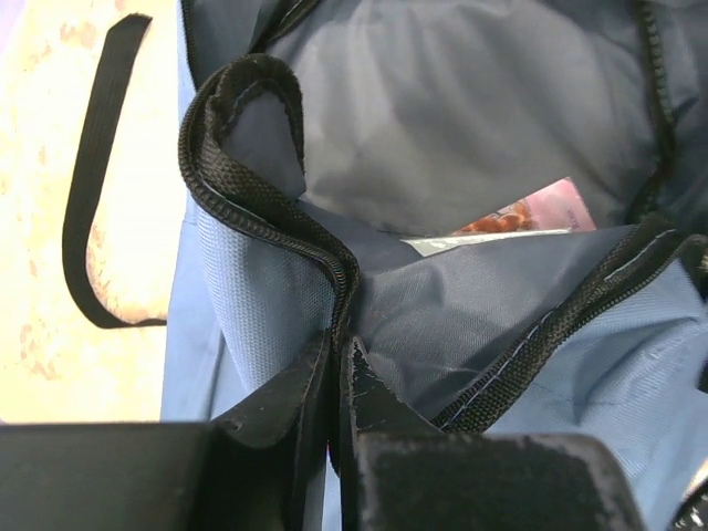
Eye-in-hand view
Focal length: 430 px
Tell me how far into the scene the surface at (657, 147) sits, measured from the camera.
26.2 centimetres
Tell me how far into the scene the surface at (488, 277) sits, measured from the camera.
15.9 centimetres
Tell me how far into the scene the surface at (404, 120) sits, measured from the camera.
29.7 centimetres
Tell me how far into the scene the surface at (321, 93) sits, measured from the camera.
31.3 centimetres
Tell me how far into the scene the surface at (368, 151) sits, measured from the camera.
30.5 centimetres
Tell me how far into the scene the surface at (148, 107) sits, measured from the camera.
38.9 centimetres
